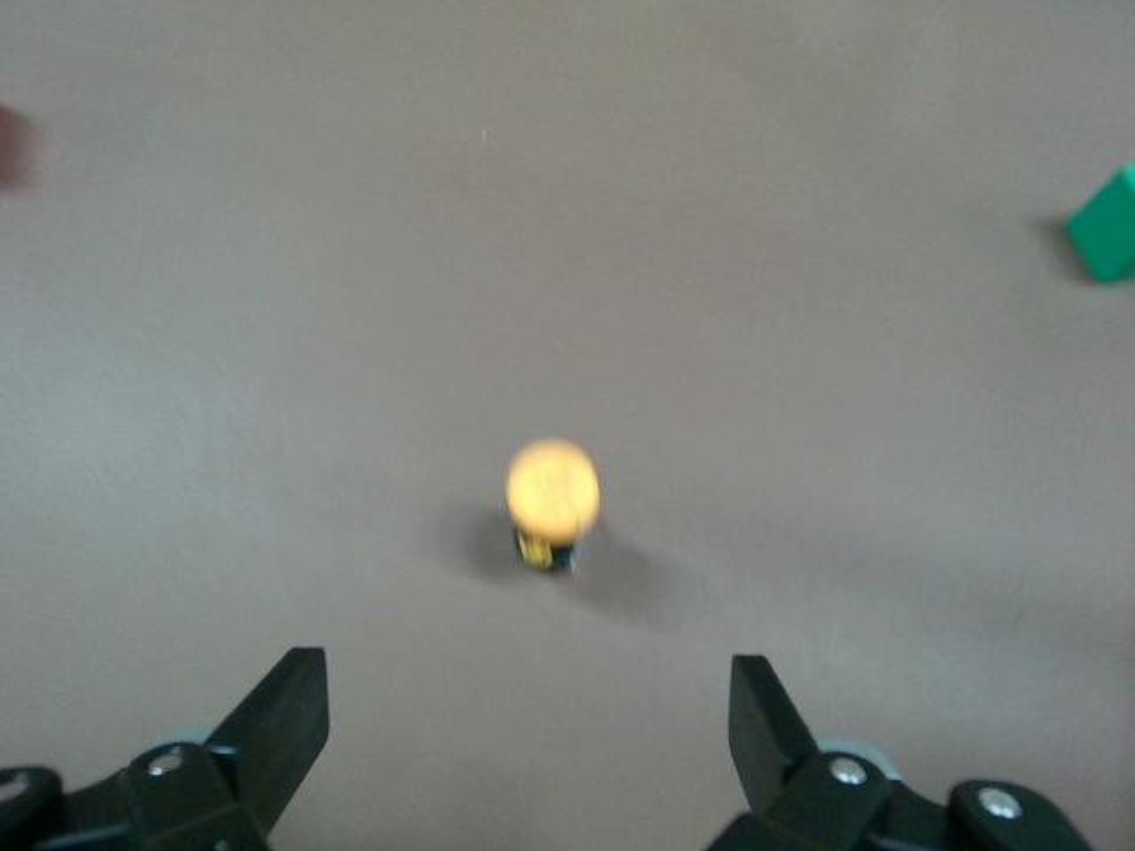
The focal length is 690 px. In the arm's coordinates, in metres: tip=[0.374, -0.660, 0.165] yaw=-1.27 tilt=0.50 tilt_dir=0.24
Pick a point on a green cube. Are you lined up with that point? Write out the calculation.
Green cube: pixel (1102, 229)
Spot straight below the gripper: (541, 712)
Gap right in the image ~ 0.329 m
Gap up in the image ~ 0.258 m
Image right, in the arm's axes = (cos(yaw), sin(yaw)) = (cos(-1.27), sin(-1.27)) = (0.296, -0.955)
Image up, in the arm's axes = (-sin(yaw), cos(yaw)) = (0.955, 0.296)
Move = gap right * image right + gap up * image up = 0.329 * (0.296, -0.955) + 0.258 * (0.955, 0.296) = (0.344, -0.238) m
New position = tip + move = (0.374, -0.660) + (0.344, -0.238) = (0.718, -0.898) m
Length of the move = sqrt(0.344**2 + (-0.238)**2) = 0.418 m
Lined up (within 0.02 m)? 0.418 >= 0.02, so no
